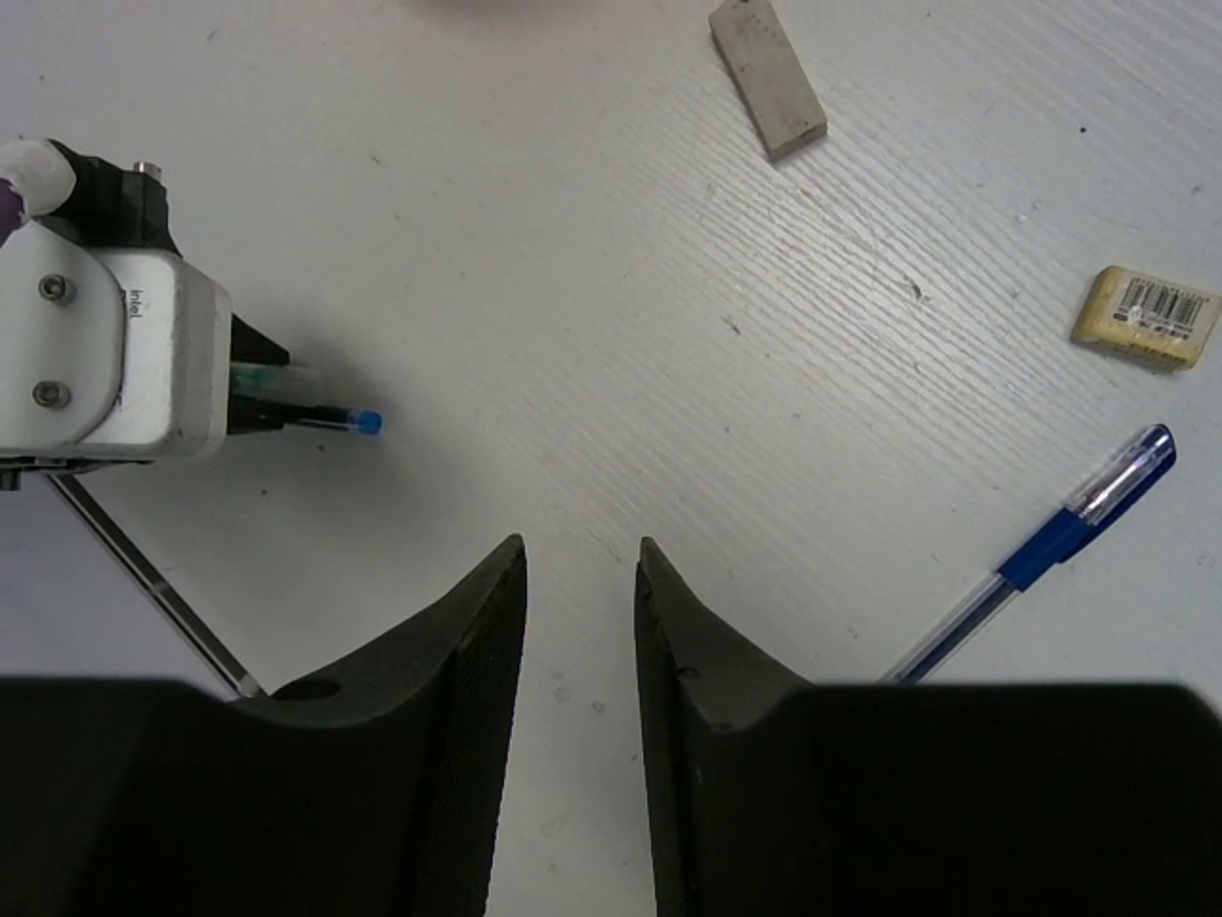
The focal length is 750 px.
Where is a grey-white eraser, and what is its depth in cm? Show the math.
Position in the image: (757, 52)
Endpoints: (738, 87), (796, 59)
Size in pixels = sqrt((796 - 738)**2 + (87 - 59)**2) = 64 px
Actual size ~ 2.1 cm
Depth = focal length * actual size / size in pixels = 750 * 2.1 / 64 = 24.6 cm
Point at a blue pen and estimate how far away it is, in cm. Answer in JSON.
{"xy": [1104, 497], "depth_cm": 23.1}
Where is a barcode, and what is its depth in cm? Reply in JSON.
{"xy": [1156, 306], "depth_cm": 22.0}
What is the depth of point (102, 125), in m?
0.34
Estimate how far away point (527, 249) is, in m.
0.29
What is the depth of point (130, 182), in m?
0.15
